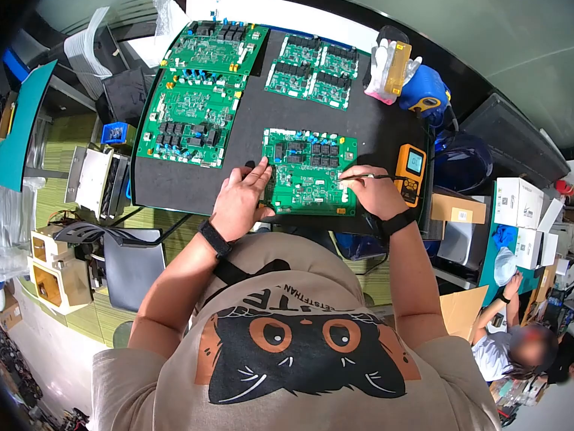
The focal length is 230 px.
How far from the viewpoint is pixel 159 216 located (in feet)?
4.059

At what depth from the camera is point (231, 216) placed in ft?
1.183

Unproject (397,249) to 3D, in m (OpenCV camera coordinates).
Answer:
(0.181, 0.057, 0.348)

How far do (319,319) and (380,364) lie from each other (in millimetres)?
77

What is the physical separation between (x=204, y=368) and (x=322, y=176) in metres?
0.404

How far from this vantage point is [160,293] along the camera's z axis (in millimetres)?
298

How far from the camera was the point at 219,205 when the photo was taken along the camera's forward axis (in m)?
0.372

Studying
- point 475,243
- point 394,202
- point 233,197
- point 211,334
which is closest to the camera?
point 211,334

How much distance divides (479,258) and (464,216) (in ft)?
2.077

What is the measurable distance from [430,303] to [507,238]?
75.0 centimetres

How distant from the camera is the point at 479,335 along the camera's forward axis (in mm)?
695

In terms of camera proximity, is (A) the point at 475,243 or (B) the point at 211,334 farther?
(A) the point at 475,243

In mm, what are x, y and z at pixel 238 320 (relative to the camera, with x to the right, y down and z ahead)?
(-48, 98, 200)

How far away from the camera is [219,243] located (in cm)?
34.7

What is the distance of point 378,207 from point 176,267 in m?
0.335

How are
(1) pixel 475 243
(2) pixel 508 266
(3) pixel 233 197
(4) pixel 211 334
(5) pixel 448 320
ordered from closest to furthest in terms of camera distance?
(4) pixel 211 334 < (3) pixel 233 197 < (5) pixel 448 320 < (2) pixel 508 266 < (1) pixel 475 243

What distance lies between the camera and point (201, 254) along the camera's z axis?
0.335m

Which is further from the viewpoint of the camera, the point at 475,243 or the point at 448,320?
the point at 475,243

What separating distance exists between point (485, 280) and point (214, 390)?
1.086 meters

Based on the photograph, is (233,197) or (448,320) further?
(448,320)

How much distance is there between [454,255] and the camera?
0.986 meters

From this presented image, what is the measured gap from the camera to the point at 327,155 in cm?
45.7

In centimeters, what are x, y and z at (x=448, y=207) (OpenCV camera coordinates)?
(51.3, -2.8, 60.6)
